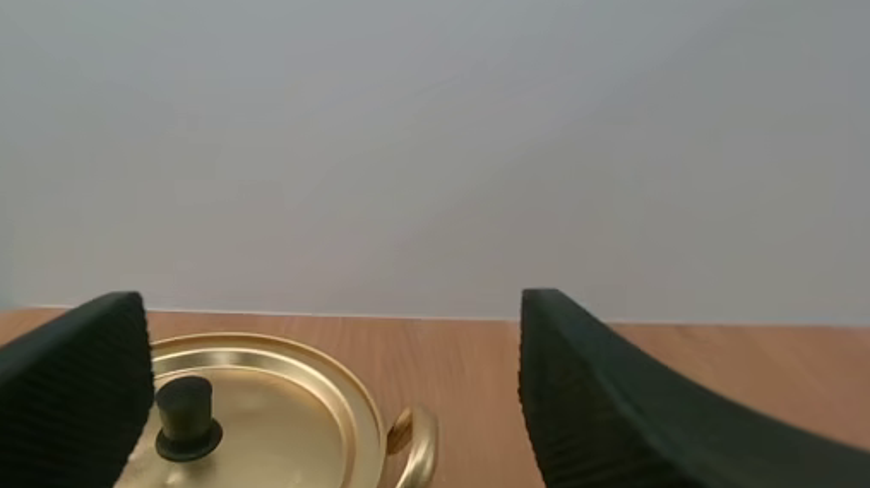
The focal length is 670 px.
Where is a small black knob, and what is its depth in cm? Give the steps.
Position in the image: (190, 434)
Opposite edges: (175, 380), (193, 459)
Size in the image = sqrt((193 - 175)**2 + (459 - 380)**2) = 81 px
Physical size ~ 3.1 cm
Depth = focal length * physical size / size in the image = 670 * 3.1 / 81 = 25.6 cm
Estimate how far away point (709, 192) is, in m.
0.48
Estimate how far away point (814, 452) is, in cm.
6.2
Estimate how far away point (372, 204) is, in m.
0.49
